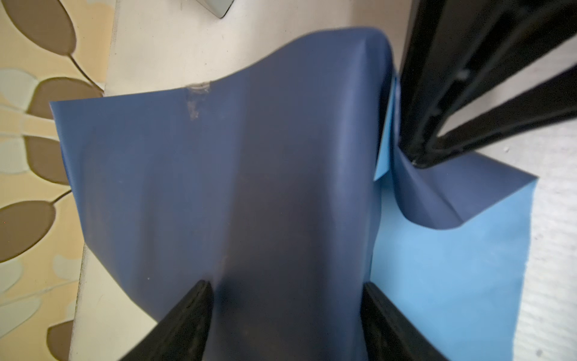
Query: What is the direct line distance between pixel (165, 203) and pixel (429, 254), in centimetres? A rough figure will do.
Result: distance from pixel (165, 203) to pixel (429, 254) is roughly 16 centimetres
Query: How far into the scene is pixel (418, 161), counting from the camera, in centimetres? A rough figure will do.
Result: Pixel (418, 161) is at a depth of 10 centimetres.
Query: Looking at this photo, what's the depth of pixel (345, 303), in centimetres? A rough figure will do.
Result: The camera is separated from pixel (345, 303) by 8 centimetres.
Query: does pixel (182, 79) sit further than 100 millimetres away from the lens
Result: Yes
